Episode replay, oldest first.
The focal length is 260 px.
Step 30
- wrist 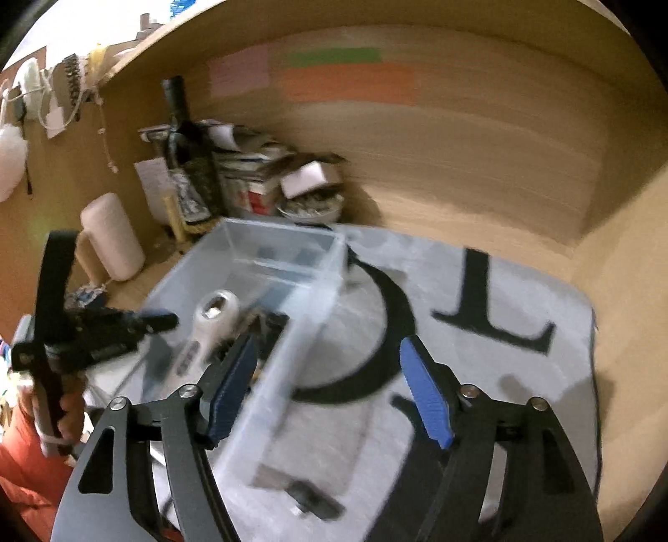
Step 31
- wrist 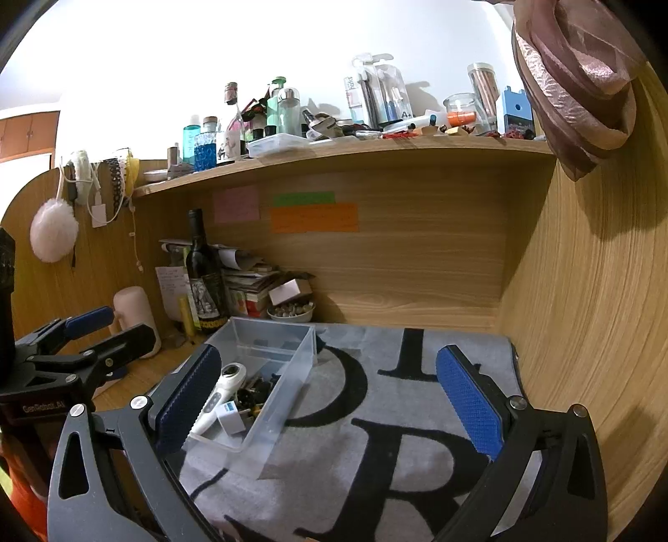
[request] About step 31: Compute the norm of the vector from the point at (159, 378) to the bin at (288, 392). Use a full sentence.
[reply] The real-world distance between the point at (159, 378) and the bin at (288, 392) is approximately 291 mm.
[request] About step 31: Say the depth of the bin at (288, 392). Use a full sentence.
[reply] The bin at (288, 392) appears at a camera distance of 319 mm.
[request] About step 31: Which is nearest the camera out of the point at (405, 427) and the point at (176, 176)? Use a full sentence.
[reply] For the point at (405, 427) versus the point at (176, 176), closer to the camera is the point at (405, 427).
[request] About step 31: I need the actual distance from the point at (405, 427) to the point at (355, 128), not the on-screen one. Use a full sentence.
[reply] Taking depth into account, the point at (405, 427) and the point at (355, 128) are 394 mm apart.
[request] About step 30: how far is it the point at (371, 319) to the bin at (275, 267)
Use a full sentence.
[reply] The distance of the point at (371, 319) from the bin at (275, 267) is about 140 mm.
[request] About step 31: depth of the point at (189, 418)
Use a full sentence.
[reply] The point at (189, 418) is at a depth of 74 mm.
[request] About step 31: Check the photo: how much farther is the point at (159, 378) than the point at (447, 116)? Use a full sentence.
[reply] Seen from the camera, the point at (159, 378) lies further off than the point at (447, 116) by about 134 mm.
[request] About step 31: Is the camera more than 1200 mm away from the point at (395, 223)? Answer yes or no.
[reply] No.
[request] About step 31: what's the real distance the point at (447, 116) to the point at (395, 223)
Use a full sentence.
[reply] Going straight from the point at (447, 116) to the point at (395, 223) covers 264 mm.
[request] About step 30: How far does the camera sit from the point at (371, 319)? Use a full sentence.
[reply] Judging by eye, the point at (371, 319) is 277 mm from the camera.
